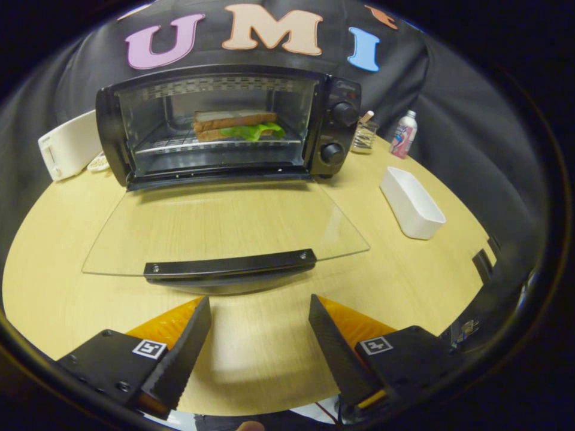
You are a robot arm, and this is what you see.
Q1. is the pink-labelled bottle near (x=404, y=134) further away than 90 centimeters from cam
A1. no

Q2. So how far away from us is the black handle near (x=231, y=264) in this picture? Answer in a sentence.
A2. It's roughly 14.3 centimeters from the lens.

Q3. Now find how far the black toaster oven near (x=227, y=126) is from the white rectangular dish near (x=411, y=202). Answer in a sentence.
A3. I'd say 28.2 centimeters.

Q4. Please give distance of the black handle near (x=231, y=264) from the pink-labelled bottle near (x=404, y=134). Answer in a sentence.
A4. That's roughly 65.3 centimeters.

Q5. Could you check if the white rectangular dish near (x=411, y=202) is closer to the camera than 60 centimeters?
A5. yes

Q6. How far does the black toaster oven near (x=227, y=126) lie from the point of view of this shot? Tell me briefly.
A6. 22.8 centimeters, roughly.

